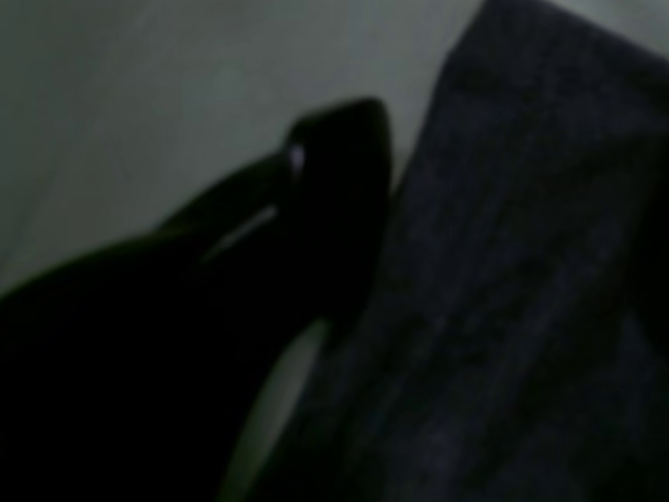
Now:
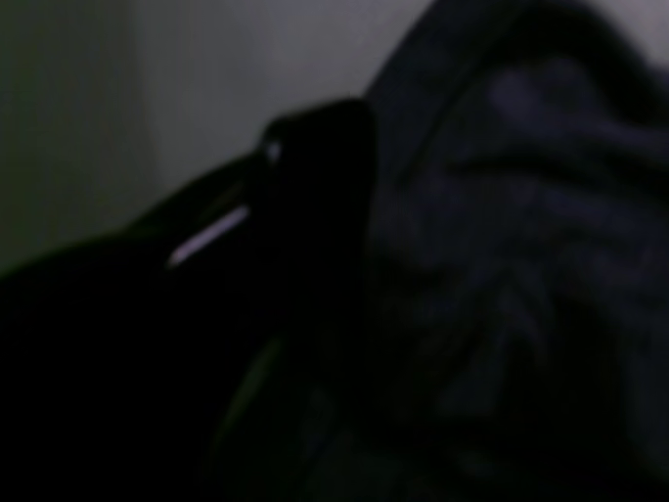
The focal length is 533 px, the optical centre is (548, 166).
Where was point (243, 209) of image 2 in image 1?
on the gripper
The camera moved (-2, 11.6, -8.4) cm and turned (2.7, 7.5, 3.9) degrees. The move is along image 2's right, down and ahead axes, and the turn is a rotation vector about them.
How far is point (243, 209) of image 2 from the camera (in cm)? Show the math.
Same point in image 1: it moves with the camera, so can't triangulate
Depth by eye ≈ 7.0 cm
